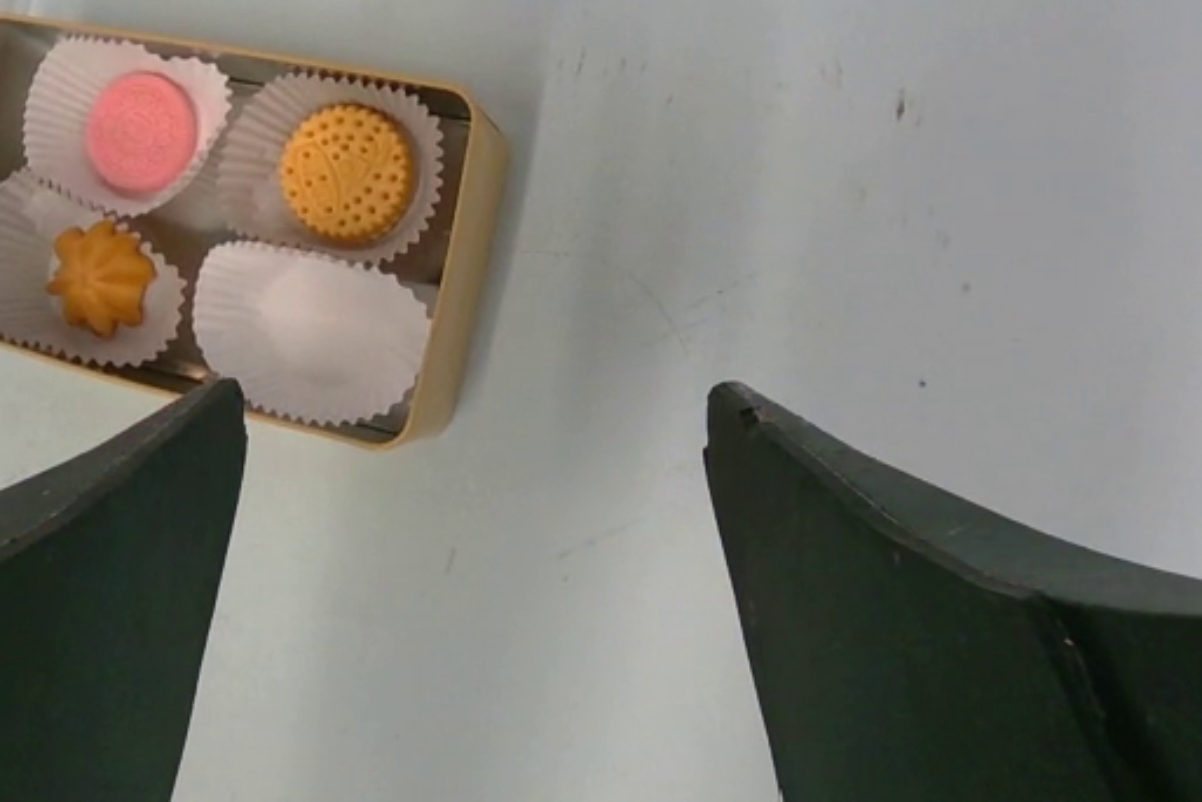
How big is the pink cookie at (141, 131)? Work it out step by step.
Actual size ≈ 4.4 cm
Endpoints: (141, 73), (141, 193)
Size in the image = 193 - 73 = 120 px
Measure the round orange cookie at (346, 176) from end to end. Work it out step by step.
Actual size ≈ 4.6 cm
Endpoints: (319, 232), (378, 113)
Size in the image = √((378 - 319)² + (232 - 113)²) = 133 px
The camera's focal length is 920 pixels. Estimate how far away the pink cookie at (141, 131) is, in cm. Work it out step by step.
Distance = focal length × actual size / size in the image = 920 × 4.4 / 120 = 33.7 cm
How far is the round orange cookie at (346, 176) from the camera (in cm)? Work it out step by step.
Distance = focal length × actual size / size in the image = 920 × 4.6 / 133 = 31.8 cm
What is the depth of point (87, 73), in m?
0.340
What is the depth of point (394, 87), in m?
0.296
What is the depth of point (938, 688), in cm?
7.5
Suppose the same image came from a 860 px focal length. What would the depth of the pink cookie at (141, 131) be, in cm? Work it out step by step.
Distance = focal length × actual size / size in the image = 860 × 4.4 / 120 = 31.5 cm
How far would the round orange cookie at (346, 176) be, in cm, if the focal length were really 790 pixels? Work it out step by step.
Distance = focal length × actual size / size in the image = 790 × 4.6 / 133 = 27.3 cm
